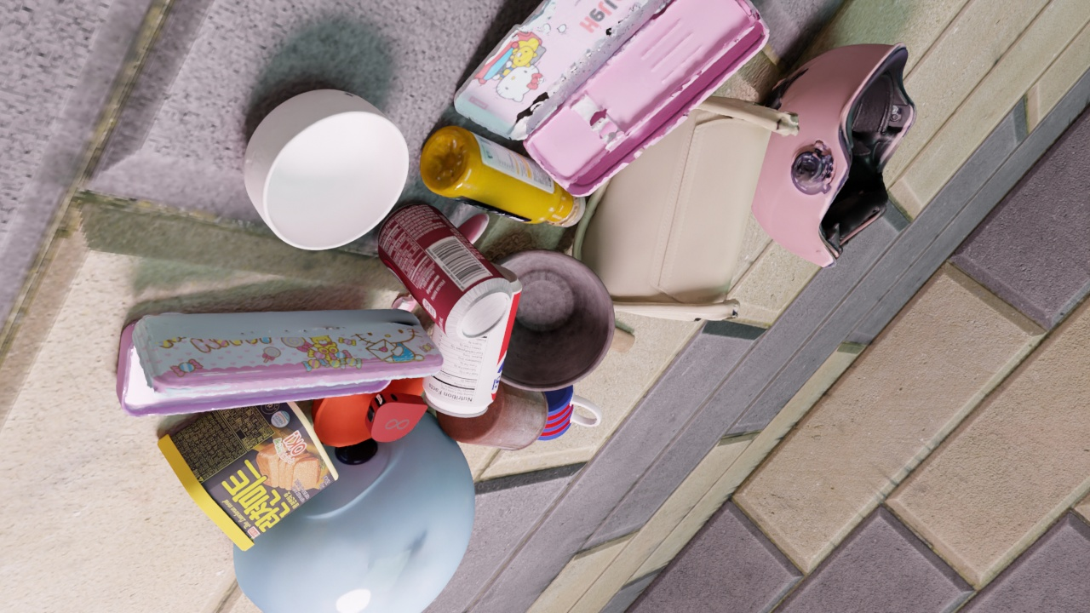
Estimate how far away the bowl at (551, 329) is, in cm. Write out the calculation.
Edge pixels: (551, 250), (551, 390)
Actual size ≈ 14.0 cm
Apparent size = 390 − 250 = 140 px
Focal length ≈ 780 px
Distance = focal length × actual size ÷ apparent size = 780 × 14.0 ÷ 140 = 78.0 cm
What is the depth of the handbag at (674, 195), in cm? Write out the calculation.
Edge pixels: (717, 96), (645, 316)
Actual size ≈ 23.2 cm
Apparent size = √((717 − 645)² + (316 − 96)²) = 231 px
Distance = focal length × actual size ÷ apparent size = 780 × 23.2 ÷ 231 = 78.3 cm
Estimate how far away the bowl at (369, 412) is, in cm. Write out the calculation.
Edge pixels: (314, 431), (426, 403)
Actual size ≈ 10.7 cm
Apparent size = √((426 − 314)² + (431 − 403)²) = 115 px
Distance = focal length × actual size ÷ apparent size = 780 × 10.7 ÷ 115 = 72.6 cm
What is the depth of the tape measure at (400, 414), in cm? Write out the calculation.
Edge pixels: (367, 410), (426, 410)
Actual size ≈ 5.6 cm
Apparent size = 426 − 367 = 59 px
Distance = focal length × actual size ÷ apparent size = 780 × 5.6 ÷ 59 = 74.0 cm
